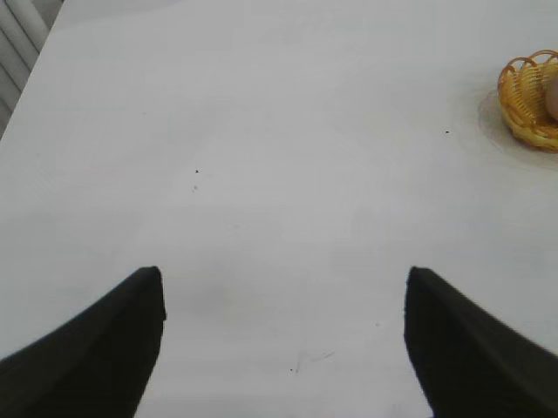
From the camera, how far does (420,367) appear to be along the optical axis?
0.369 feet

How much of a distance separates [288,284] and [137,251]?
0.440ft

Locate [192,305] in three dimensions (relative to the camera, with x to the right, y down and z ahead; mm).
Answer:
(-74, 86, 362)

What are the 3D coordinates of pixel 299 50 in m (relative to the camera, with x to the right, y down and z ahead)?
(0.018, -0.178, 0.545)

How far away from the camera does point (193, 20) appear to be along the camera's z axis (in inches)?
22.92

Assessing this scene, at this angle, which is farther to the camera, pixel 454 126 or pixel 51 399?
pixel 454 126

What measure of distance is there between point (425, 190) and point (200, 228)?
0.693 feet

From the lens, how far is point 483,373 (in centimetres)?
8.2

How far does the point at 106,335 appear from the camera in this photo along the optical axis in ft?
0.288

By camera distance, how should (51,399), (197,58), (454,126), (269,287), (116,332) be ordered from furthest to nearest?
1. (197,58)
2. (454,126)
3. (269,287)
4. (116,332)
5. (51,399)

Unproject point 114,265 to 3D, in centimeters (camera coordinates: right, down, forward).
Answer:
(-14.4, 5.7, 38.3)

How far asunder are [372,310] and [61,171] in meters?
0.322

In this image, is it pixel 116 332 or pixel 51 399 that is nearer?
pixel 51 399

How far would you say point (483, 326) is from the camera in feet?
0.295

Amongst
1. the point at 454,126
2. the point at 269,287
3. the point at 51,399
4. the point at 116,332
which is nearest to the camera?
the point at 51,399

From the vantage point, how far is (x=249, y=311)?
0.358 metres

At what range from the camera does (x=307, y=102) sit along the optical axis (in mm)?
494

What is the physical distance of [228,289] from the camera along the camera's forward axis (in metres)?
0.369

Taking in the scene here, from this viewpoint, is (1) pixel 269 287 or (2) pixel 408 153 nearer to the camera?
(1) pixel 269 287

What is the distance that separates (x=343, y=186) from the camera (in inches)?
16.82

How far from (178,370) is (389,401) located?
6.04 inches

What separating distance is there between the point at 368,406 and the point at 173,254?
0.641 feet

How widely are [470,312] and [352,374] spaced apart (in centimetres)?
25.6
